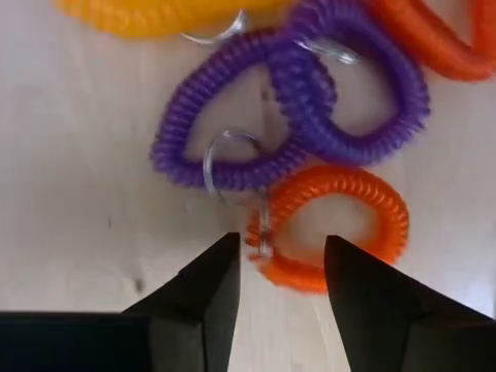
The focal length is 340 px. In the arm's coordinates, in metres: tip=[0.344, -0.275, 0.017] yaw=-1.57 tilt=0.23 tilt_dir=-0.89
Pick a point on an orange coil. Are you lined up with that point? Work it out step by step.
Orange coil: pixel (324, 180)
Going straight down, the gripper lands at: (278, 245)
Offset right in the image ≈ 0.014 m
Offset up in the image ≈ 0.023 m
Image right, in the arm's axes = (cos(yaw), sin(yaw)) = (cos(-1.57), sin(-1.57)) = (0.001, -1.000)
Image up, in the arm's axes = (-sin(yaw), cos(yaw)) = (1.000, 0.001)
Move = offset right * image right + offset up * image up = 0.014 * (0.001, -1.000) + 0.023 * (1.000, 0.001) = (0.023, -0.014) m
Goal = tip + move = (0.344, -0.275) + (0.023, -0.014) = (0.367, -0.289) m
Distance to move = sqrt(0.023^2 + (-0.014)^2) = 0.027 m
Lined up (within 0.02 m)? 0.027 >= 0.02, so no
